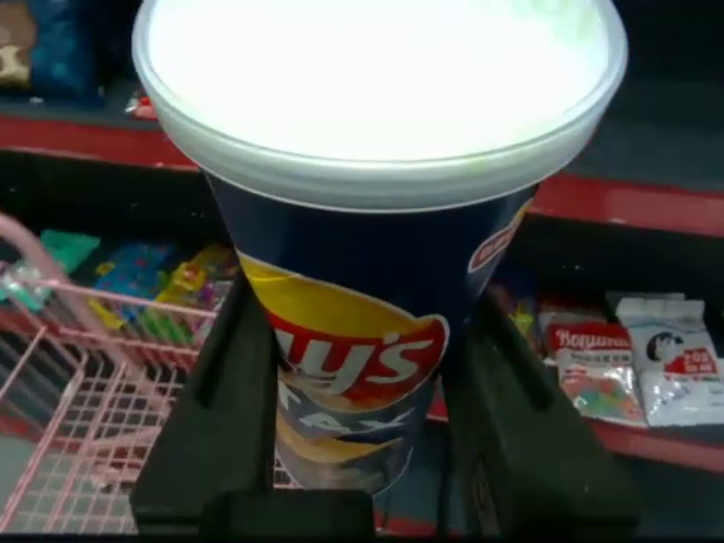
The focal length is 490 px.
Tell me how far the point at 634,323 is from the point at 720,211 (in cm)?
40.9

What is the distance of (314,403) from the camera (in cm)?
9.8

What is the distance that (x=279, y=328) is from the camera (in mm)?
84

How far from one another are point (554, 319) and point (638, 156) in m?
0.41

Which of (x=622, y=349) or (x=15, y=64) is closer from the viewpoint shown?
(x=15, y=64)

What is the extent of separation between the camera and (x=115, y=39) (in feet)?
2.33

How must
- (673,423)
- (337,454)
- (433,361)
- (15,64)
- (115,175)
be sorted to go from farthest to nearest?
1. (115,175)
2. (673,423)
3. (15,64)
4. (337,454)
5. (433,361)

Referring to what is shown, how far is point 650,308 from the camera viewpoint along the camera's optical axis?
0.88 meters

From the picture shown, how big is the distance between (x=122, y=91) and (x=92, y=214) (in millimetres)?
503

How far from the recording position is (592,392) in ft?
2.62

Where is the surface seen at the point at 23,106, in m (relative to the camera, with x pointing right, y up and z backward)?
(-0.445, 0.218, -0.605)

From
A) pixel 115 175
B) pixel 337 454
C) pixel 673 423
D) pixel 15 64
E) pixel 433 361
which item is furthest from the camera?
pixel 115 175

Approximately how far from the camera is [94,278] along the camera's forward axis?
0.95 meters

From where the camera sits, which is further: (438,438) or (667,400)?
(438,438)

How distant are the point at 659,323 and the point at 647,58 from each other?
0.43 m

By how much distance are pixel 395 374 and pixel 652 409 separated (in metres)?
0.85

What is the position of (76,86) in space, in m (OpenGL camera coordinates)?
(-0.370, 0.239, -0.602)

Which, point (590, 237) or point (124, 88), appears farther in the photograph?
point (590, 237)

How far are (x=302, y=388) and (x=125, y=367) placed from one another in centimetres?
74.0

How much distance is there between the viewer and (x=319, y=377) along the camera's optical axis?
0.294 ft

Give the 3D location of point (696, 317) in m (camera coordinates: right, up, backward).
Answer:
(0.572, -0.080, -0.890)

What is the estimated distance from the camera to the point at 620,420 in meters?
0.78

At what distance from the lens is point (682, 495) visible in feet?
3.69
